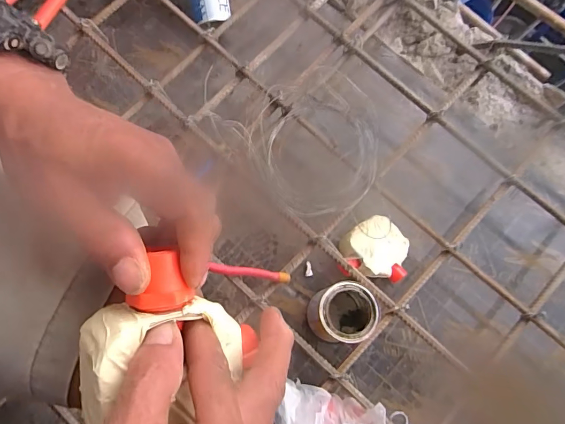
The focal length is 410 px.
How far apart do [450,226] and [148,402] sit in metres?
0.661

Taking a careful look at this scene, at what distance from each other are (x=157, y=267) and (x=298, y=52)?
0.703 metres

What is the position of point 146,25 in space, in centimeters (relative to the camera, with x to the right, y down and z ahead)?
(-26.3, -35.2, 77.9)

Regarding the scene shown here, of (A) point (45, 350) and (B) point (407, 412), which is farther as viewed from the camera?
(B) point (407, 412)

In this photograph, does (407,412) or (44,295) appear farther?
(407,412)

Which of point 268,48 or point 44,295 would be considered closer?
point 44,295

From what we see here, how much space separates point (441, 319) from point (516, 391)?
15.2cm

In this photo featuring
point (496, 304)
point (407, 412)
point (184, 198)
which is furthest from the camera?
point (496, 304)

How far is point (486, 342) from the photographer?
668mm

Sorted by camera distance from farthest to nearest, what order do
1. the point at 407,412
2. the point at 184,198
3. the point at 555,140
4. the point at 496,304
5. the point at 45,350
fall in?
1. the point at 555,140
2. the point at 496,304
3. the point at 407,412
4. the point at 45,350
5. the point at 184,198

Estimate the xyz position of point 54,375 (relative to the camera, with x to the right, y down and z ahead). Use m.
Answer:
(-0.144, 0.103, 0.235)

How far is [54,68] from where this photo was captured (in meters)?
0.243

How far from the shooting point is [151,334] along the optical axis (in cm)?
19.7

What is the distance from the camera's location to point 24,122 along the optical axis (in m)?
0.201

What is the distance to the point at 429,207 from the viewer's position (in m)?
0.739

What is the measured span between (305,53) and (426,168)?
0.318 m

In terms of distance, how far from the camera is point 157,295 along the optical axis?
0.205 m

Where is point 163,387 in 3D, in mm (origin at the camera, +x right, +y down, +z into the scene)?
(-55, 81, 176)

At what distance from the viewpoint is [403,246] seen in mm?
651

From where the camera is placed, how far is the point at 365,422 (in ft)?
1.776

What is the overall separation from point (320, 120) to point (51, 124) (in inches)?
24.35

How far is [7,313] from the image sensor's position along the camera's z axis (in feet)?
0.772

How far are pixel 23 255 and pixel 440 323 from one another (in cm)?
60.8
